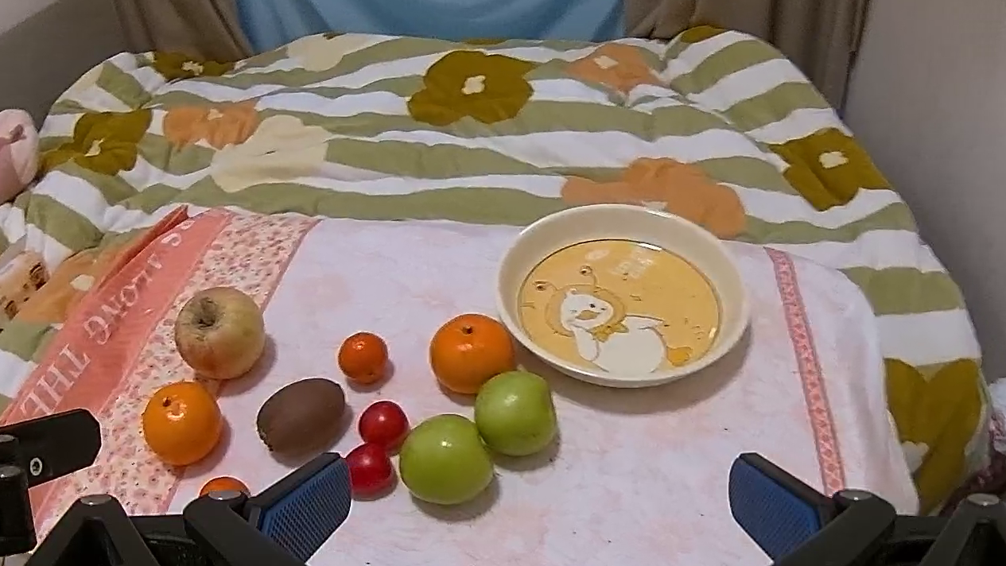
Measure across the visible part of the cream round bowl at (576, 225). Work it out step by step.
Physical span ≈ 19.5 cm
Opposite edges: (497, 296), (747, 296)
Span in the image = 747 − 497 = 250 px
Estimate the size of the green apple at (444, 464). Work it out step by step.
Physical span ≈ 5.4 cm
Opposite edges: (423, 421), (463, 503)
Span in the image = √((463 − 423)² + (503 − 421)²) = 91 px
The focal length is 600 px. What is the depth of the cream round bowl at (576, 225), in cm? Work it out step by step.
Depth = focal length × physical span ÷ span in the image = 600 × 19.5 ÷ 250 = 46.8 cm
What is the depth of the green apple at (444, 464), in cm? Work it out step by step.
Depth = focal length × physical span ÷ span in the image = 600 × 5.4 ÷ 91 = 35.6 cm
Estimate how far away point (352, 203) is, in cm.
92.5
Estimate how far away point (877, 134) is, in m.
1.251
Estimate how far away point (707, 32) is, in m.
1.207
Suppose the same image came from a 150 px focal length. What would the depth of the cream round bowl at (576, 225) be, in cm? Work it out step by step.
Depth = focal length × physical span ÷ span in the image = 150 × 19.5 ÷ 250 = 11.7 cm
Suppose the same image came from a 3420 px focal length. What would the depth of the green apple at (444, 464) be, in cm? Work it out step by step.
Depth = focal length × physical span ÷ span in the image = 3420 × 5.4 ÷ 91 = 202.9 cm
